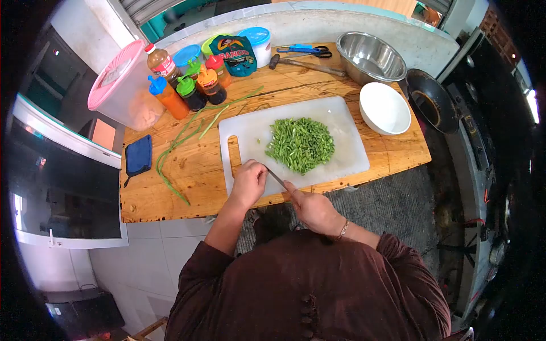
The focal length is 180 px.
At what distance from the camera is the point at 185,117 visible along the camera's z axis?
0.524 metres

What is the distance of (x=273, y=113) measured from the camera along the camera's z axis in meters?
0.501

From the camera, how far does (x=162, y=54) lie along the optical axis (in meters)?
0.357

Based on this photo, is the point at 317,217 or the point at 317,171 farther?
the point at 317,171

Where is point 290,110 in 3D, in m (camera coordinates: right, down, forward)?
(0.041, -0.170, 0.503)

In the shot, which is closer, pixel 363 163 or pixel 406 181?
pixel 363 163

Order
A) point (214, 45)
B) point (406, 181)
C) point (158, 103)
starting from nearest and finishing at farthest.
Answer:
1. point (214, 45)
2. point (158, 103)
3. point (406, 181)

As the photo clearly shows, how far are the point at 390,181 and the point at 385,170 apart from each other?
38.60 inches

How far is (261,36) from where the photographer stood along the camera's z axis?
446mm

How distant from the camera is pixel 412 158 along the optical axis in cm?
44.7

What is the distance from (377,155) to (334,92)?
0.810 ft

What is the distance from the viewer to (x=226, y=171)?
1.528 ft

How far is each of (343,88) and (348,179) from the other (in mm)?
312

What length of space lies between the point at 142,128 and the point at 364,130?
79.6cm

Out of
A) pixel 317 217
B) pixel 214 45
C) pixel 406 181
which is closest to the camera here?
pixel 317 217

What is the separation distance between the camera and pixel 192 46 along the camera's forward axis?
458 mm

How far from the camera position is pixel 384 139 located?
1.536 ft

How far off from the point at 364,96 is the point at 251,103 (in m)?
0.336

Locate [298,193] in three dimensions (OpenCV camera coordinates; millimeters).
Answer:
(50, 59, 381)

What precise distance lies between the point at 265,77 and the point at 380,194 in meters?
1.187

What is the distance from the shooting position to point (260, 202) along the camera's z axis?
0.448m

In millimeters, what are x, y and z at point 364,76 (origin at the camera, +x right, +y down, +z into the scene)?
(295, -303, 471)

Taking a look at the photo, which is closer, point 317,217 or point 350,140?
point 317,217
